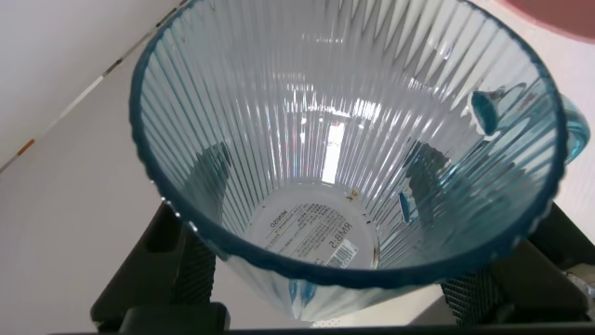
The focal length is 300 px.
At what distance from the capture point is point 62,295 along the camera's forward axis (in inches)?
16.38

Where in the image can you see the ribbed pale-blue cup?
[344, 140]

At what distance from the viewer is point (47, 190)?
424mm

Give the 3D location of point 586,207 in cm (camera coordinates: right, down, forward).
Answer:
(29.5, 4.1, 29.8)

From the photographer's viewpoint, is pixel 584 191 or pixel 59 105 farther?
pixel 59 105

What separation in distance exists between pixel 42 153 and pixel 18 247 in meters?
0.135

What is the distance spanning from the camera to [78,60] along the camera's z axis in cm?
38.6

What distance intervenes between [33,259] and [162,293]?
1.613 feet

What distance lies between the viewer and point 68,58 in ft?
1.232

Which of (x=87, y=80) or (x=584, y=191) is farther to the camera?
(x=87, y=80)

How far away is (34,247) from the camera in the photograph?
0.416 m

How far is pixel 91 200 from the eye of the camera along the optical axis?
1.402 ft

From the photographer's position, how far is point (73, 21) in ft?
1.132

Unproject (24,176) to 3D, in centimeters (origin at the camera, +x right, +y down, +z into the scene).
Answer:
(-38.0, 1.4, 42.3)

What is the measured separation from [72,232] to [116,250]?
0.224 feet

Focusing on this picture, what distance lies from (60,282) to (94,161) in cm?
17.5

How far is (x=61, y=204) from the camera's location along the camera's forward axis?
0.425 metres

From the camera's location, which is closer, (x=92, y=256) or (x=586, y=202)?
(x=586, y=202)
